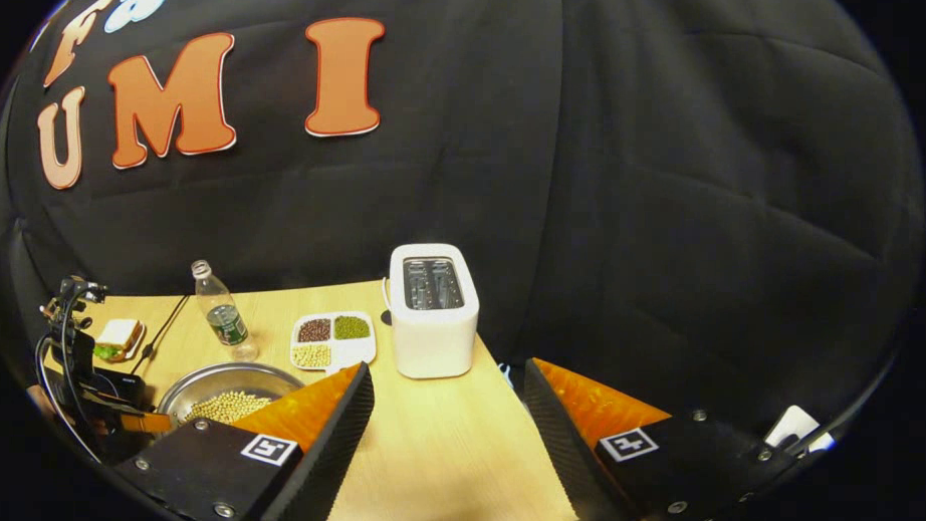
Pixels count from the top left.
[request] what is distance of the toaster to the camera
Answer in a sentence.
[reply] The toaster appears at a camera distance of 16.1 in.
[request] In the real world, how wide is the toaster? Answer in a sentence.
[reply] The toaster measures 4.6 in across.
